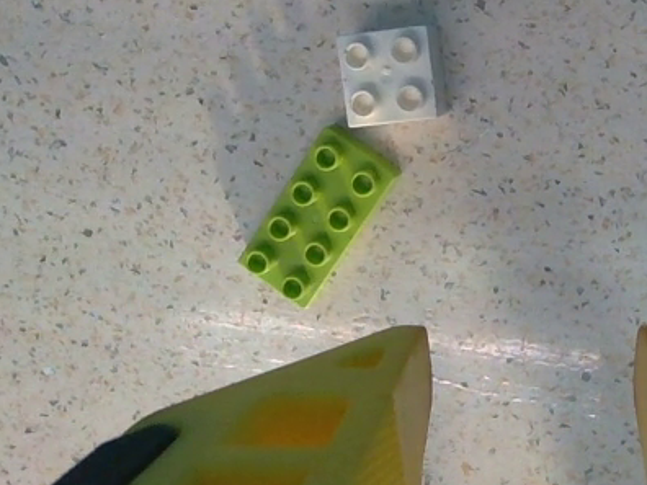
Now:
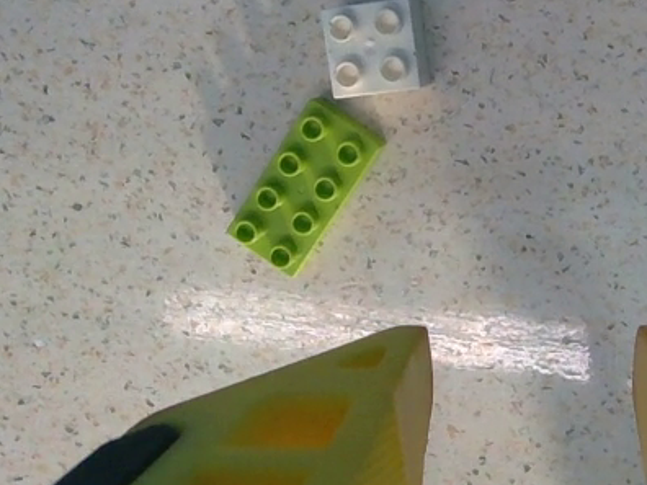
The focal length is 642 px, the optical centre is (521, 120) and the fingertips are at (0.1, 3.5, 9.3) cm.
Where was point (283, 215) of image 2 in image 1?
[295, 246]
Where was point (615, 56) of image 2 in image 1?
[638, 85]
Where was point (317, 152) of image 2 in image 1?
[331, 182]
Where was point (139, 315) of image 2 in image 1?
[149, 344]
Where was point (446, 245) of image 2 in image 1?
[463, 277]
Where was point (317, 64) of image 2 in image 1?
[332, 91]
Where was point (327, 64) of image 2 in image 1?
[342, 91]
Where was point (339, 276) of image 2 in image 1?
[352, 308]
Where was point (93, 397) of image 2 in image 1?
[101, 427]
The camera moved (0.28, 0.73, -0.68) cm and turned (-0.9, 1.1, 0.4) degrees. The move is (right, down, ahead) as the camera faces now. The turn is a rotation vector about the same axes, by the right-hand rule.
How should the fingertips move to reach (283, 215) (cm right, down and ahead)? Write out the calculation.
Match in image 1: (295, 246)
Lens distortion: small
Without the rotation = (295, 246) rotated by (0.9, -1.1, -0.4) degrees = (283, 238)
Disparity in y = 238 − 215 = 23 px
Pixels from centre = 238 − 120 = 118 px
Depth = (focal length × move down − pixels from centre × move ahead) ÷ disparity = (642 × 0.73 − 118 × (-0.68)) ÷ 23 = (468.66 − (-80.24)) ÷ 23 = 548.9 ÷ 23 = 23.9 cm
Right of the camera = (x − centre x) × depth ÷ focal length = (283 − 521) × 23.9 ÷ 642 = -8.9 cm
Down from the camera = (y − centre y) × depth ÷ focal length = (215 − 120) × 23.9 ÷ 642 = 3.5 cm
From the fingertips = (right, down, depth) − fingertips = (-8.9, 3.5, 23.9) − (0.1, 3.5, 9.3) = (-9.0, 0.0, 14.6) cm
Would the fingertips close on that exact spot? no
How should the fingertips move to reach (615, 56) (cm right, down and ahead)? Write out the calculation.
Match in image 1: (638, 85)
Lens distortion: small
Without the rotation = (638, 85) rotated by (0.9, -1.1, -0.4) degrees = (625, 74)
Disparity in y = 74 − 56 = 18 px
Pixels from centre = 74 − 120 = -46 px
Depth = (focal length × move down − pixels from centre × move ahead) ÷ disparity = (642 × 0.73 − (-46) × (-0.68)) ÷ 18 = (468.66 − 31.28) ÷ 18 = 437.38 ÷ 18 = 24.3 cm
Right of the camera = (x − centre x) × depth ÷ focal length = (615 − 521) × 24.3 ÷ 642 = 3.6 cm
Down from the camera = (y − centre y) × depth ÷ focal length = (56 − 120) × 24.3 ÷ 642 = -2.4 cm
From the fingertips = (right, down, depth) − fingertips = (3.6, -2.4, 24.3) − (0.1, 3.5, 9.3) = (3.5, -5.9, 15.0) cm
Would the fingertips close on that exact spot? no
